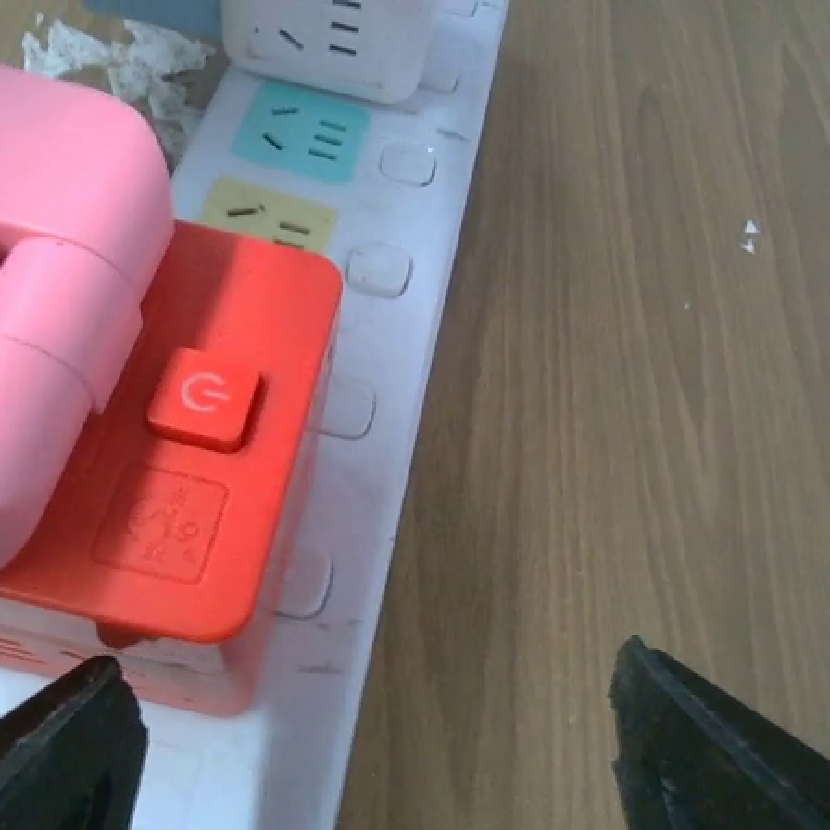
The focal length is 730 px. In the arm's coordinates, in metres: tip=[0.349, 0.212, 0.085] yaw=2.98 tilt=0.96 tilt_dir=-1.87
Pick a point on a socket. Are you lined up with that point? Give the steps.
Socket: at (241, 208)
Where the gripper would land if it went straight down: (333, 735)
Gap right in the image: about -0.026 m
Gap up in the image: about 0.123 m
Image right, in the arm's axes = (cos(yaw), sin(yaw)) = (cos(2.98), sin(2.98)) = (-0.987, 0.161)
Image up, in the arm's axes = (-sin(yaw), cos(yaw)) = (-0.161, -0.987)
Move = gap right * image right + gap up * image up = -0.026 * (-0.987, 0.161) + 0.123 * (-0.161, -0.987) = (0.006, -0.126) m
Goal = tip + move = (0.349, 0.212) + (0.006, -0.126) = (0.355, 0.086) m
Length of the move = sqrt(0.006^2 + (-0.126)^2) = 0.126 m
Lined up (within 0.02 m)? 0.126 >= 0.02, so no
